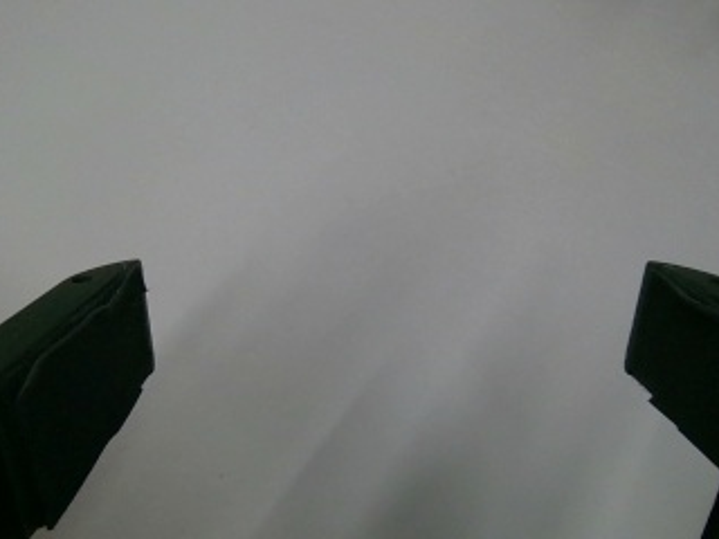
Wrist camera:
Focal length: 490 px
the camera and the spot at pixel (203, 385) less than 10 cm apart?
No.

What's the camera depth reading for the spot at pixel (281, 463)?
13.9 cm.

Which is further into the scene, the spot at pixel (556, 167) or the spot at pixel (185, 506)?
The spot at pixel (556, 167).

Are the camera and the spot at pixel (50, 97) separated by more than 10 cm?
Yes.

